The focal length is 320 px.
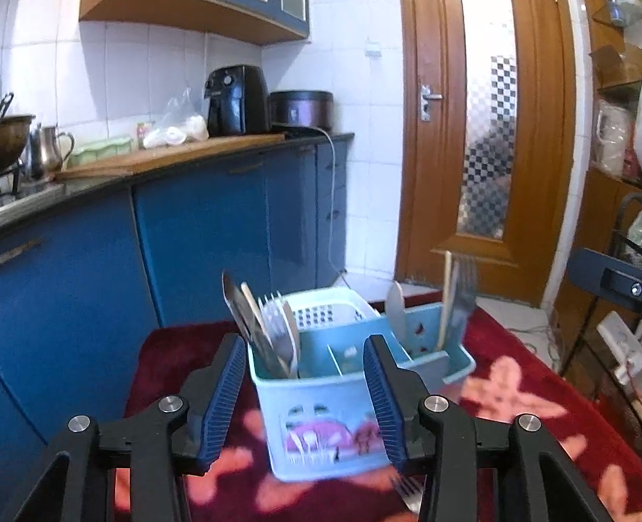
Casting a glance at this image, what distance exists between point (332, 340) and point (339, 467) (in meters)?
0.13

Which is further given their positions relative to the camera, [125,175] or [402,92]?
[402,92]

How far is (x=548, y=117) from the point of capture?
1125 mm

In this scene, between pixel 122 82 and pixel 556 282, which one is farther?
pixel 556 282

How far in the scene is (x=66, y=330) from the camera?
42.6 centimetres

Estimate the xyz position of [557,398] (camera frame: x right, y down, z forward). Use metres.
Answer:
(0.311, 0.179, 0.310)

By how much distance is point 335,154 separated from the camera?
4.739ft

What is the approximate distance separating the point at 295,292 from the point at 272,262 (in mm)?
256

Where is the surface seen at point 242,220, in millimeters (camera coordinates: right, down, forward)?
(-220, -113, 879)

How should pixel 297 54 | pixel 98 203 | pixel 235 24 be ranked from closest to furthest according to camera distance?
pixel 98 203 → pixel 235 24 → pixel 297 54

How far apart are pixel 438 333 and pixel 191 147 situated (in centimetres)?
68.5

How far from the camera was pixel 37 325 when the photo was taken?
1.209ft

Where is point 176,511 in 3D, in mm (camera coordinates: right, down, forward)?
(-27, 49, 44)

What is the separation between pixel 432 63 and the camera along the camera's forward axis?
1.25 m

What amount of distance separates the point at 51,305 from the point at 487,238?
1.72m

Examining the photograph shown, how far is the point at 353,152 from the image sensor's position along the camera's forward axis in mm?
1587

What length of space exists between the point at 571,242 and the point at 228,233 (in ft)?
4.98

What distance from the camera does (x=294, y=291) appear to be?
1282 mm

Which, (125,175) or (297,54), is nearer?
(125,175)

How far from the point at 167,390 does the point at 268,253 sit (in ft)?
2.37

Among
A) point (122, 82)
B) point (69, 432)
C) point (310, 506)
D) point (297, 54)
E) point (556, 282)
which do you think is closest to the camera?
point (69, 432)

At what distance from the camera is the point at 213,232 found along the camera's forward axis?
77.6 cm

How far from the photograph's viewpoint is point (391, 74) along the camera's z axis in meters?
1.35
